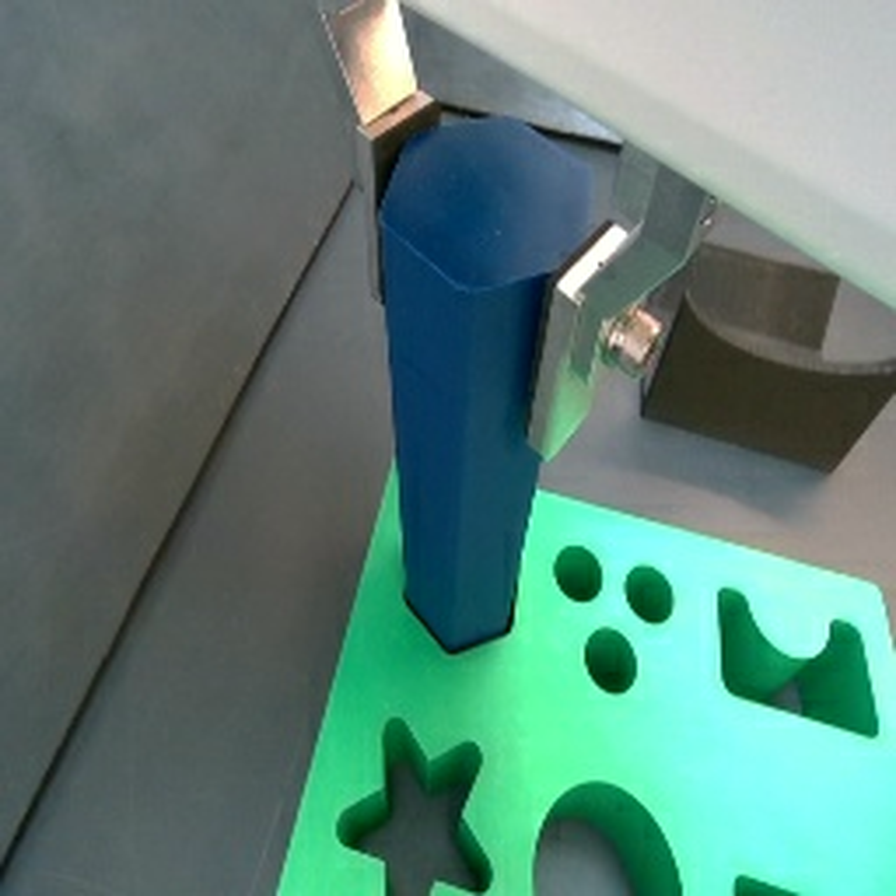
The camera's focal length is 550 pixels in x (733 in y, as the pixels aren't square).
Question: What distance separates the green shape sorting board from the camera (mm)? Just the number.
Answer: 216

